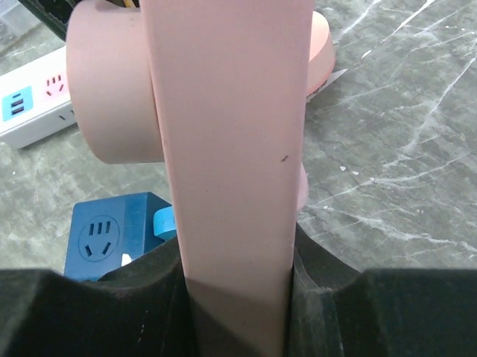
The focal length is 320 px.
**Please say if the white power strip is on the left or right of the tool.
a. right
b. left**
b

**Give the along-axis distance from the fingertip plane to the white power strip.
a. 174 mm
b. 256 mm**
a

